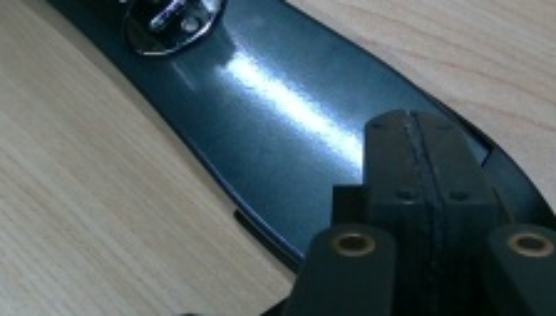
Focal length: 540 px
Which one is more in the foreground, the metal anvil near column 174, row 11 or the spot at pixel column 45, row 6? the metal anvil near column 174, row 11
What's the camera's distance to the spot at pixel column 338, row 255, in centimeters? roughly 6.7 cm
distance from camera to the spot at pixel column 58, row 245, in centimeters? roughly 14.3 cm
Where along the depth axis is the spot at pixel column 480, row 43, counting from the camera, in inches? roughly 5.3 in
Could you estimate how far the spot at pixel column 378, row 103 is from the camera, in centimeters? roughly 11.0 cm
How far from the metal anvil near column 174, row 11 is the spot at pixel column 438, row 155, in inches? roughly 3.4 in
